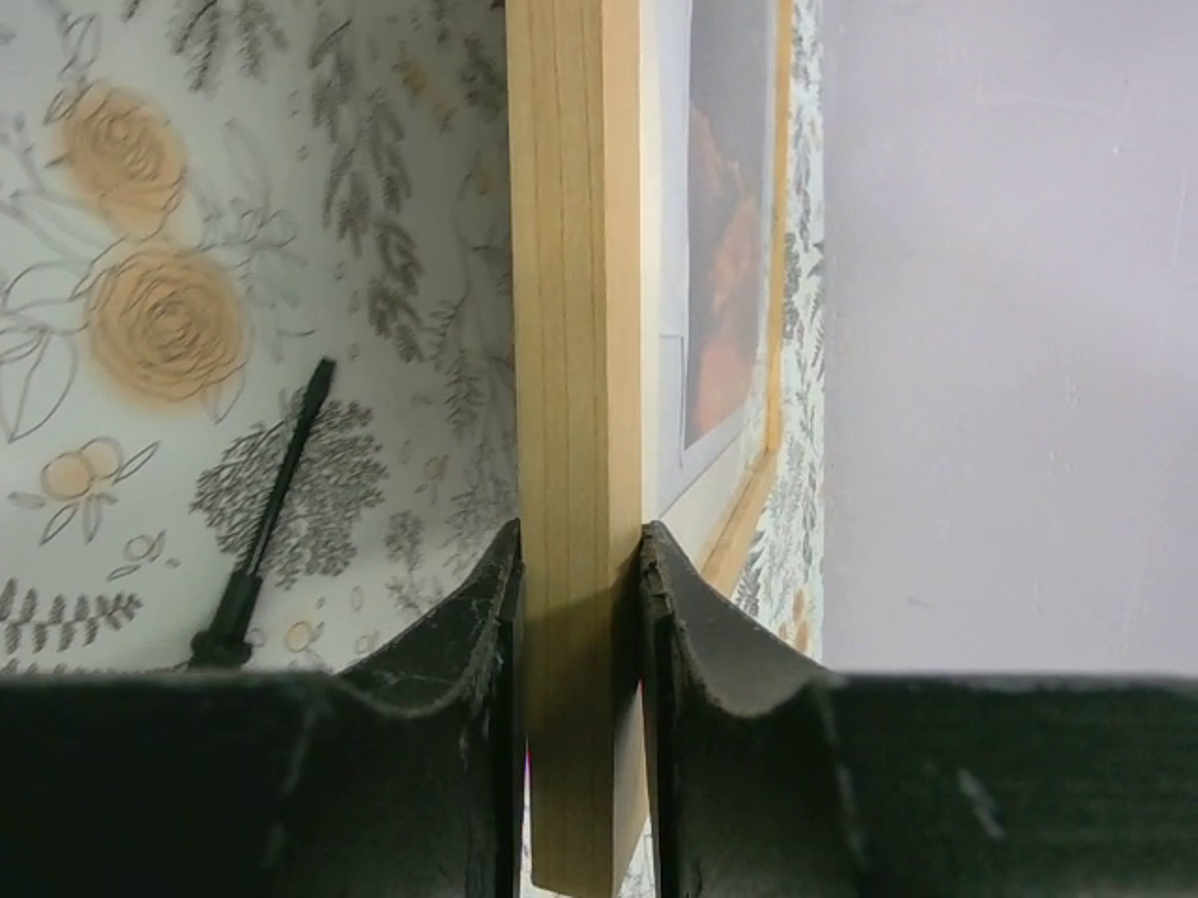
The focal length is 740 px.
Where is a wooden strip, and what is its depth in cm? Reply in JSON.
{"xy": [571, 47], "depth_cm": 11.0}
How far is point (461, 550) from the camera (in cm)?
27.9
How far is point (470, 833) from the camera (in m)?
0.069
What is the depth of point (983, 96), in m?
0.523
